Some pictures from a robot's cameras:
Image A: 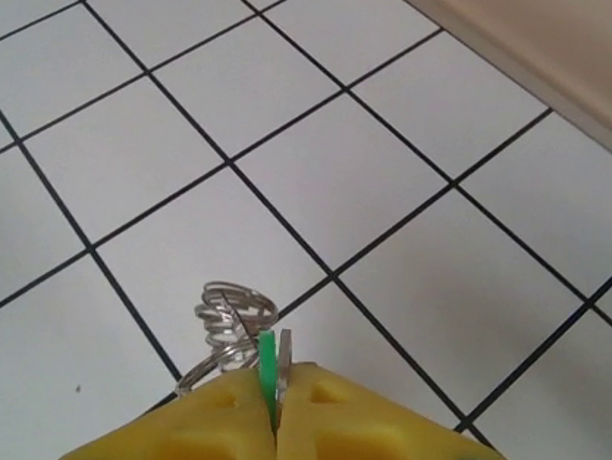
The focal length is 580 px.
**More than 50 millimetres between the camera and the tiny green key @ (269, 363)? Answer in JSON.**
{"result": true}

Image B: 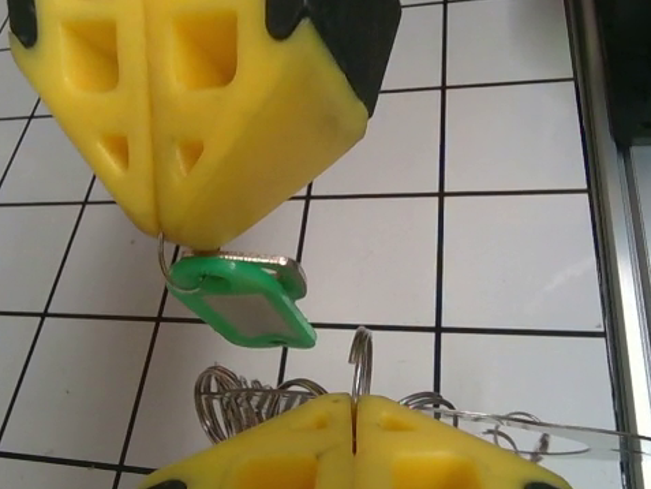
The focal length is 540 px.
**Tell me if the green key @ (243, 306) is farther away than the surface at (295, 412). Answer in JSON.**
{"result": true}

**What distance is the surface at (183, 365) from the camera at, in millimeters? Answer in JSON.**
{"result_mm": 376}

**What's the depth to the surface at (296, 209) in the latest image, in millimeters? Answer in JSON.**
{"result_mm": 410}

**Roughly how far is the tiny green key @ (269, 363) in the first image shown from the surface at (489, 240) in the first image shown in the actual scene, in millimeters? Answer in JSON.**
{"result_mm": 285}

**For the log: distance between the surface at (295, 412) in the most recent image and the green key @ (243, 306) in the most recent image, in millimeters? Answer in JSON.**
{"result_mm": 28}

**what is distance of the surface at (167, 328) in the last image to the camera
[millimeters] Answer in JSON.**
{"result_mm": 392}

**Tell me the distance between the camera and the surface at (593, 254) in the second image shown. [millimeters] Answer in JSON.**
{"result_mm": 339}

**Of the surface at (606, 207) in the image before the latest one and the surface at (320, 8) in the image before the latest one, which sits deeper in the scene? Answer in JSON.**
{"result": "surface at (320, 8) in the image before the latest one"}

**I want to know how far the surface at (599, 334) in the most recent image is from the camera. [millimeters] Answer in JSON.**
{"result_mm": 318}

